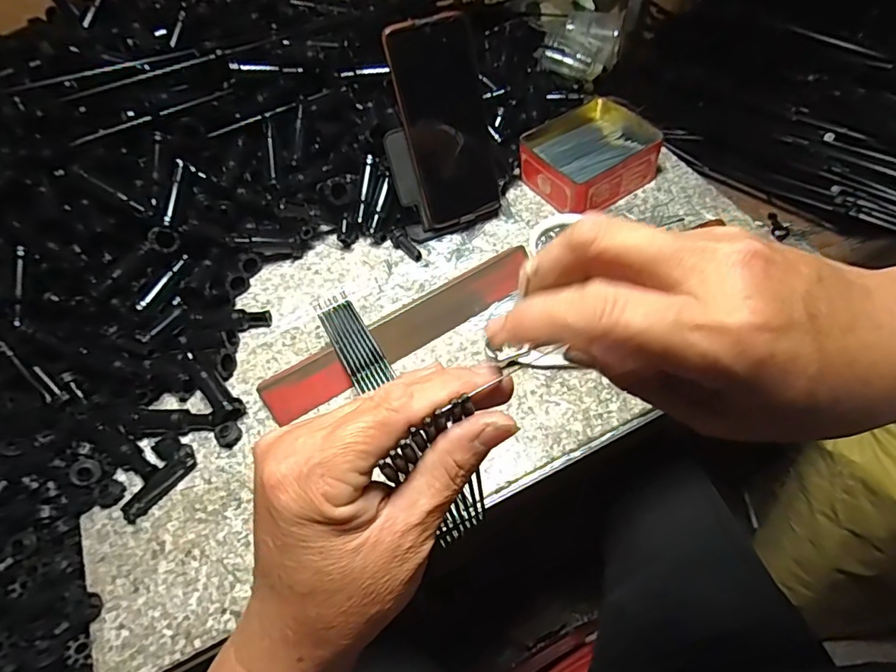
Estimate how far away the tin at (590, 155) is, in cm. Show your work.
Opposite edges: (518, 149), (661, 149)
True span ~ 15.0 cm
Span in the image = 661 - 518 = 143 px
Focal length ~ 520 px
Depth = focal length * true span / span in the image = 520 * 15.0 / 143 = 54.5 cm
